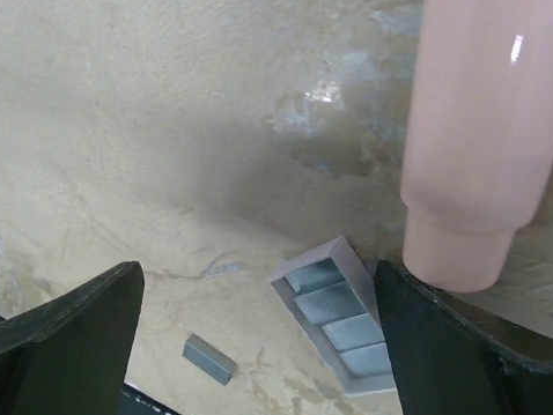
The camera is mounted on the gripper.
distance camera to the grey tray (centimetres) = 16
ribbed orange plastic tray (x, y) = Ribbed orange plastic tray not found.
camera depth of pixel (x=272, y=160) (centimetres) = 15
